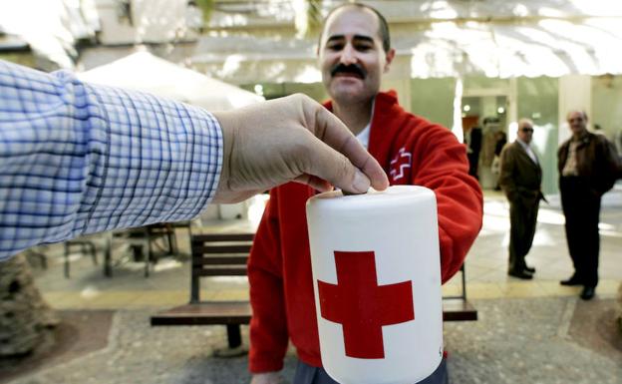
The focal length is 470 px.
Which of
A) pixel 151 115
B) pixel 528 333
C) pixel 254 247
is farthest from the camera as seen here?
pixel 528 333

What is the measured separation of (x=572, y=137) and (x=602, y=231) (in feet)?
10.1

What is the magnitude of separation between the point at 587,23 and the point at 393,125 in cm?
925

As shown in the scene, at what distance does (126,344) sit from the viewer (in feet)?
13.0

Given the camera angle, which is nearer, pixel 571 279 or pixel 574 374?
pixel 574 374

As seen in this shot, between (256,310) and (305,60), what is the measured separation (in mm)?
7400

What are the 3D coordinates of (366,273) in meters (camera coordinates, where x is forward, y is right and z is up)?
(0.74, 0.09, -0.13)

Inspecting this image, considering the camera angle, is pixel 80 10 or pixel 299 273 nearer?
pixel 299 273

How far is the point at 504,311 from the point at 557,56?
5.67 meters

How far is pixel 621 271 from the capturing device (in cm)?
524

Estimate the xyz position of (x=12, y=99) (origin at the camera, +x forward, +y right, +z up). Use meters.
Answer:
(0.59, -0.37, 0.12)

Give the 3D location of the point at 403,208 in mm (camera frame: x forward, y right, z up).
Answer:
(729, 143, -26)

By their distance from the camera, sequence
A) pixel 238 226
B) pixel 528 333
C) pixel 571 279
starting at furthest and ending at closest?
pixel 238 226 → pixel 571 279 → pixel 528 333

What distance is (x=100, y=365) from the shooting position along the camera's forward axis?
11.8ft

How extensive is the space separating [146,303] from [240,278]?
1109 millimetres

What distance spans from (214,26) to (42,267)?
562 cm

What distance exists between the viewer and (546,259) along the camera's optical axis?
5.78m

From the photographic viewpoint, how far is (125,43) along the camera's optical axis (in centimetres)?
980

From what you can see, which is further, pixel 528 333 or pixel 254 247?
pixel 528 333

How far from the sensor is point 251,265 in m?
1.70

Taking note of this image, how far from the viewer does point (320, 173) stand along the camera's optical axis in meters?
0.81

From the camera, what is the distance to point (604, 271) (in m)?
5.27

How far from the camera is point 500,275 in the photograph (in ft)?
17.3
